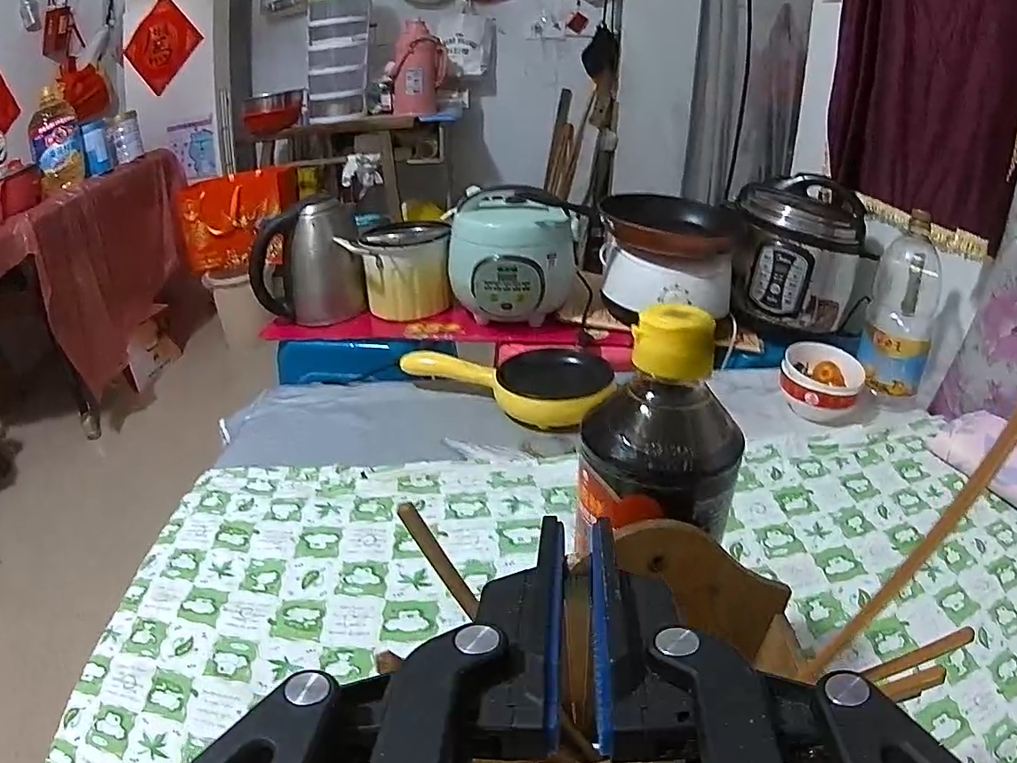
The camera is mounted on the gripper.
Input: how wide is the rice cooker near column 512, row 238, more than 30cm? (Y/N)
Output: N
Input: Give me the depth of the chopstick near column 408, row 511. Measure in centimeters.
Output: 19.4cm
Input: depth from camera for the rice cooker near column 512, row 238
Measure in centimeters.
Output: 82.4cm
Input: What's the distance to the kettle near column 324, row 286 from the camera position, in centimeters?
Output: 87.2cm
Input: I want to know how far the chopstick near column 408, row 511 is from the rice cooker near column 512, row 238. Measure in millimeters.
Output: 694mm
